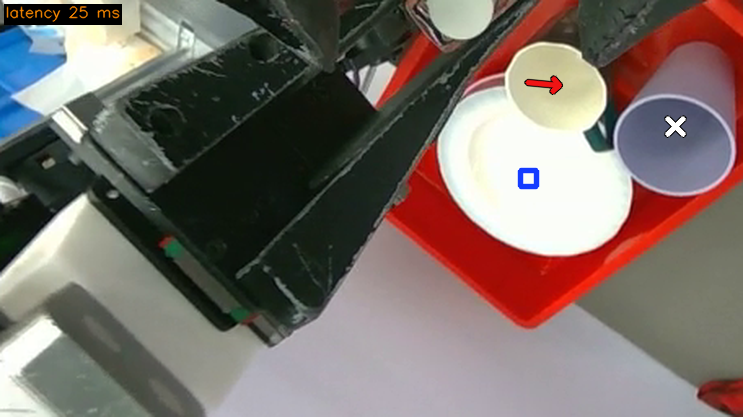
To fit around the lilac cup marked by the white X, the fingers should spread 83 mm.
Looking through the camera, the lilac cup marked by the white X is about 531 mm away.
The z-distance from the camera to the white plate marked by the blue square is 689 mm.
